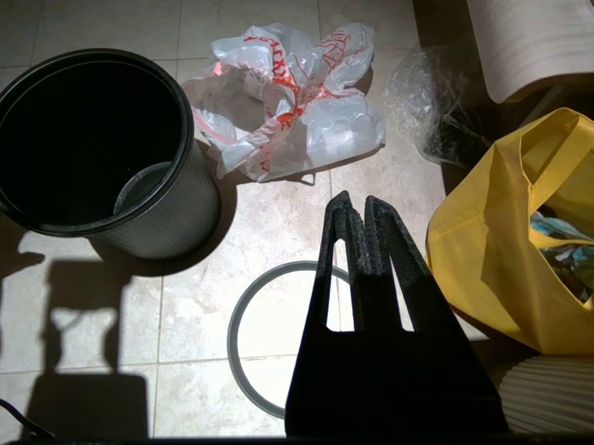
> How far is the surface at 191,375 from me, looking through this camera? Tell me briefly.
66.1 cm or so.
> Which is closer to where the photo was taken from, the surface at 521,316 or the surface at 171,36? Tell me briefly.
the surface at 521,316
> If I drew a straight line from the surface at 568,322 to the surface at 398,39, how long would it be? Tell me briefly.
Estimated: 66.8 cm.
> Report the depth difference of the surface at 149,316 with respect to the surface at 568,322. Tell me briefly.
31.5 cm farther.
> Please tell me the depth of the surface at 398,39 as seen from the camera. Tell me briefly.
Looks like 82.9 cm.
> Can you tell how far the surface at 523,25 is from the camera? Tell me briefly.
Somewhere near 36.6 cm.
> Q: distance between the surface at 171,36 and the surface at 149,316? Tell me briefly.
57.9 cm
